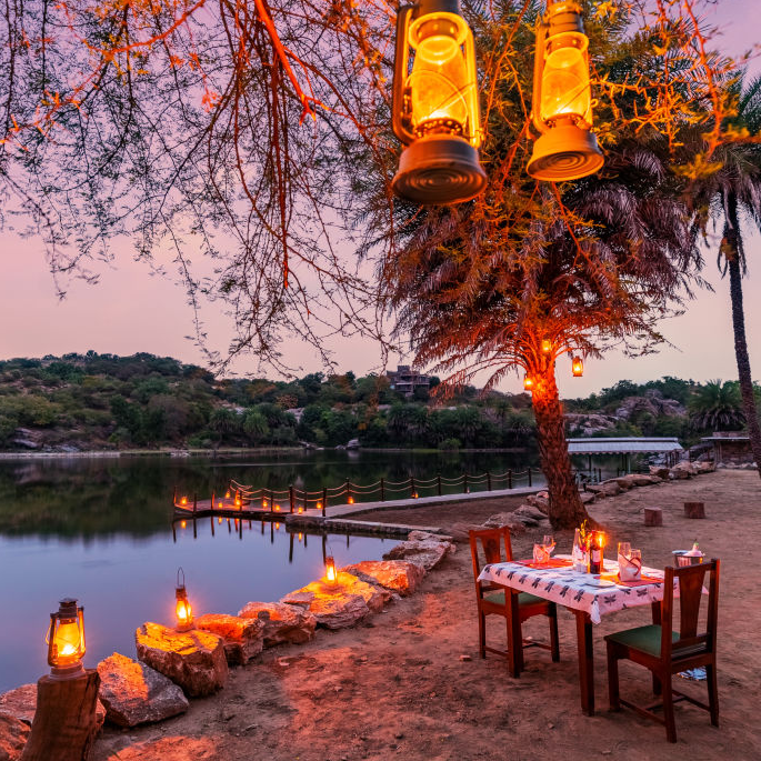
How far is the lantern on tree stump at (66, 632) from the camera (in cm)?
248.6
